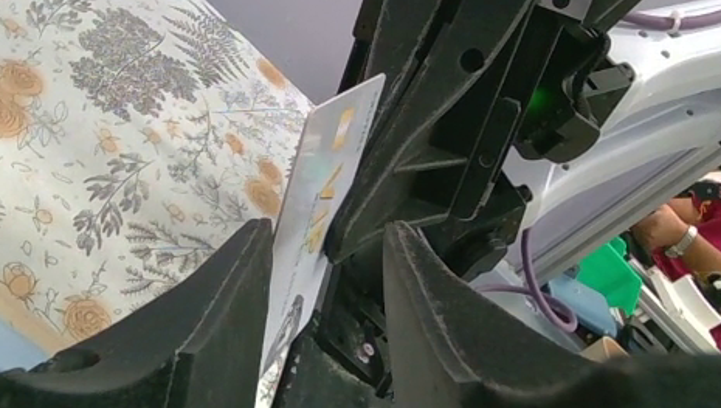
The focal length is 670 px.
- Identify the one closer to the camera: the thin whitish card at [321, 182] or pixel [563, 114].
a: the thin whitish card at [321, 182] b: pixel [563, 114]
- a
- How much distance separates the camera from pixel [267, 247]?
a: 2.5 inches b: 1.2 inches c: 5.5 inches d: 0.5 inches
- c
- Which of pixel [225, 275] and pixel [55, 55] is the camera farther from?
a: pixel [55, 55] b: pixel [225, 275]
- a
- between pixel [310, 329] and pixel [664, 321] which is further from camera
a: pixel [664, 321] b: pixel [310, 329]
- a
- What's the camera's distance to pixel [399, 292]?
a: 1.0 inches b: 0.5 inches c: 2.2 inches d: 4.7 inches
- d
- Estimate the distance that separates pixel [55, 55] and the thin whitish card at [321, 182].
a: 47.7 inches b: 21.1 inches c: 31.7 inches d: 14.0 inches
- d
